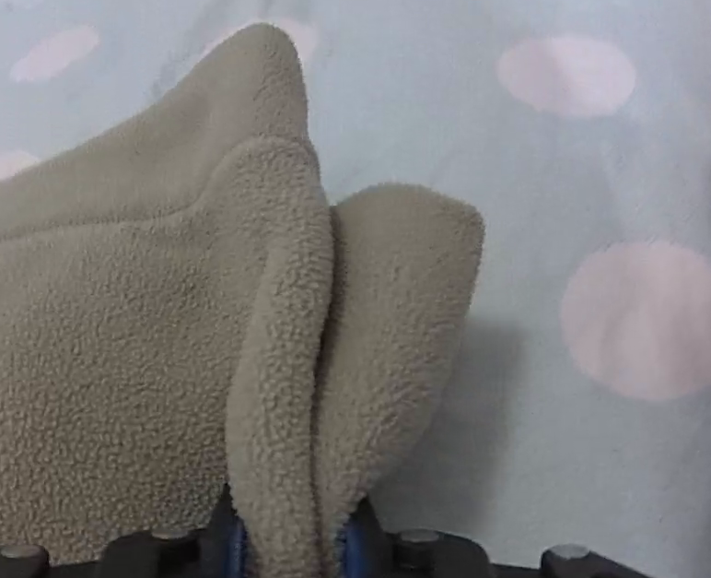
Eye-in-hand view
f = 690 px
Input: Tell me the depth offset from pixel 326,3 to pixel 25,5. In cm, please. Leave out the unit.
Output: 11.7
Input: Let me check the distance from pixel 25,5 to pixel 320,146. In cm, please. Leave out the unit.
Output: 39.1
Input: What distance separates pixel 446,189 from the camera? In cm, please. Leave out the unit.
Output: 29.7
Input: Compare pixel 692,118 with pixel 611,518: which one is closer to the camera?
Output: pixel 611,518
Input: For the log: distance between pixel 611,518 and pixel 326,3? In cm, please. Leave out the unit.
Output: 34.6
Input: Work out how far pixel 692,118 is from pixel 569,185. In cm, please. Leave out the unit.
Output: 8.4
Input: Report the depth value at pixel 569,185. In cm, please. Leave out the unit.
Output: 28.6
